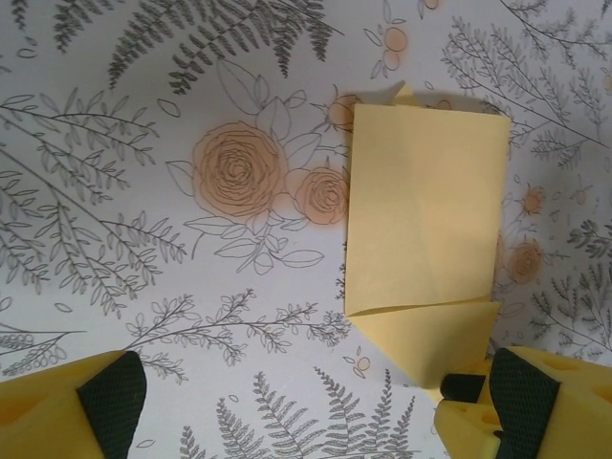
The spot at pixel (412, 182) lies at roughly 19.0 cm from the camera.
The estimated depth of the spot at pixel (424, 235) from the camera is 19.7 cm.
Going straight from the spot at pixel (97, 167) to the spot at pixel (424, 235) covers 15.4 cm.
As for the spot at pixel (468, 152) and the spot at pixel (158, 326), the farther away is the spot at pixel (468, 152).
